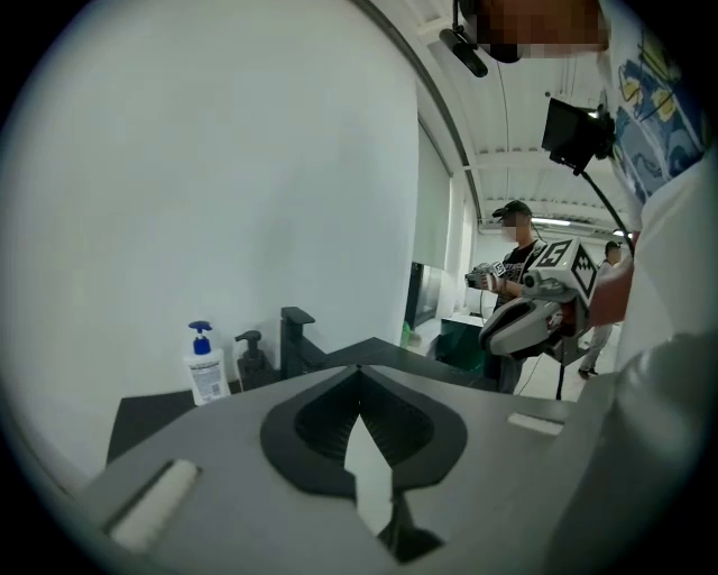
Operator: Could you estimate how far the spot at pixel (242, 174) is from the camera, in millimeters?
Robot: The spot at pixel (242, 174) has a depth from the camera of 268 mm.
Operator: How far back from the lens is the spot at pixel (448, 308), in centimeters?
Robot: The spot at pixel (448, 308) is at a depth of 211.6 cm.
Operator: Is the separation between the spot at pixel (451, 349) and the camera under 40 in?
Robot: No.
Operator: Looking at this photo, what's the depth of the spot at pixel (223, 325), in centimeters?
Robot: Along the camera's viewing axis, the spot at pixel (223, 325) is 28.9 cm out.
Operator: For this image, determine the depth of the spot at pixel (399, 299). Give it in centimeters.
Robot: The spot at pixel (399, 299) has a depth from the camera of 82.9 cm.
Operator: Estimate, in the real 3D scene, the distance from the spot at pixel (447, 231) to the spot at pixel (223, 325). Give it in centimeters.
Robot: The distance from the spot at pixel (447, 231) to the spot at pixel (223, 325) is 235.9 cm.
